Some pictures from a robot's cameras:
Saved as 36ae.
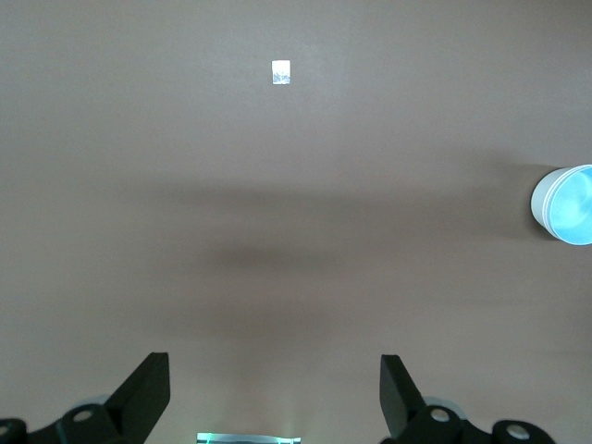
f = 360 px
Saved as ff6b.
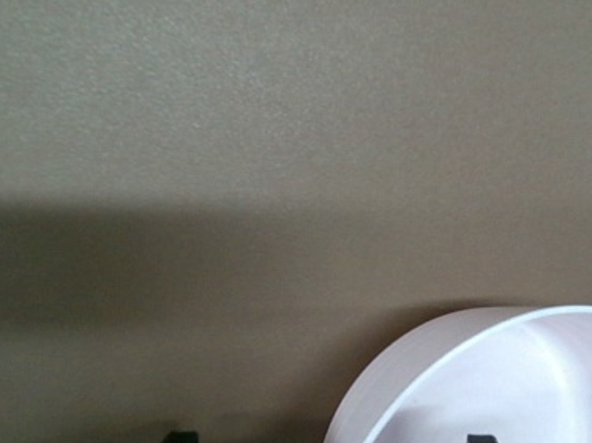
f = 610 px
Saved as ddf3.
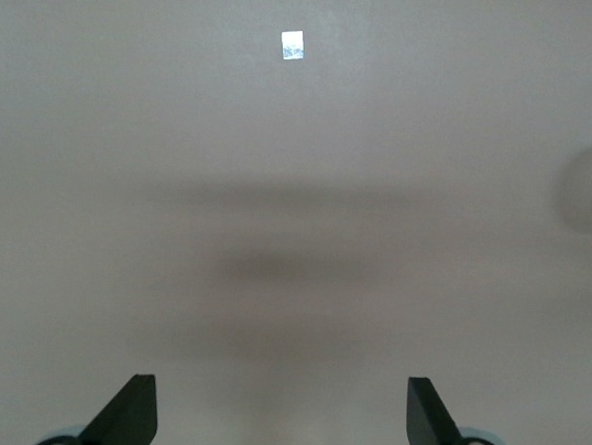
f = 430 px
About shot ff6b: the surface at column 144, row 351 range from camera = 16.4 cm
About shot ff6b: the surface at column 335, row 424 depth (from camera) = 16.5 cm
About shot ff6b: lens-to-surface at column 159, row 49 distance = 15.6 cm
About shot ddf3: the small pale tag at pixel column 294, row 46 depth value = 50.4 cm
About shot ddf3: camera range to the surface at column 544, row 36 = 49.1 cm
